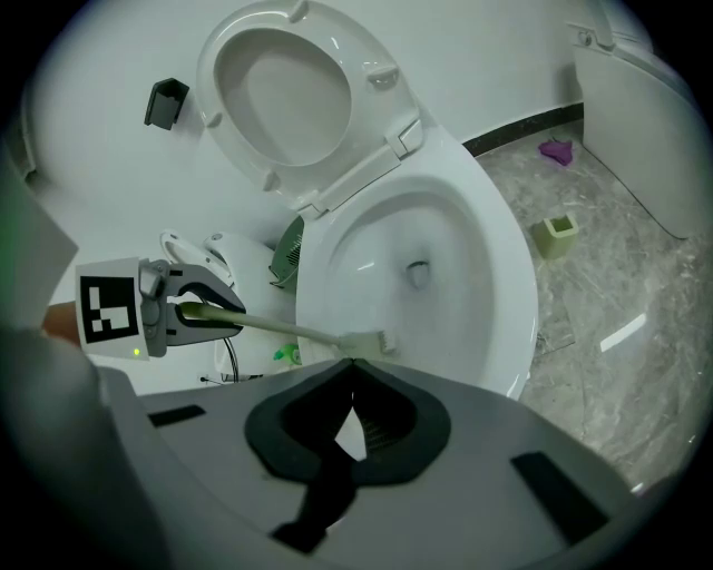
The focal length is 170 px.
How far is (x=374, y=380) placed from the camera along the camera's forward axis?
0.278ft

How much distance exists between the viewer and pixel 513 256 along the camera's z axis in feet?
0.404

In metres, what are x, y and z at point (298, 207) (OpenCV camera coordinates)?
(-0.132, -0.163, 0.352)

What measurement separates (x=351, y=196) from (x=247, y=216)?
0.817m

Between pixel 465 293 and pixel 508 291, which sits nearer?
pixel 508 291

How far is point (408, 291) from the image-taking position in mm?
432

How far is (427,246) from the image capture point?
38.8cm

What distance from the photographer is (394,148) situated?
241 mm

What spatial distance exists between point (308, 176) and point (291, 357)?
650mm

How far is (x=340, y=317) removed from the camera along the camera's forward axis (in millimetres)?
339

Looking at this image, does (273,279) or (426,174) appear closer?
(426,174)

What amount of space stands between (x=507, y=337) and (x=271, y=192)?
1.496ft

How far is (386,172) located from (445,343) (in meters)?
0.324

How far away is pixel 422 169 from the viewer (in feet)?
0.753

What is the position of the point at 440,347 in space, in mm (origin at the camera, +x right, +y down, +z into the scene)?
(146, 119, 263)

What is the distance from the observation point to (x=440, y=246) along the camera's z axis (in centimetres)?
34.3

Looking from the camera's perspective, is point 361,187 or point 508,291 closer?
point 508,291

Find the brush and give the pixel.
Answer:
(364,342)
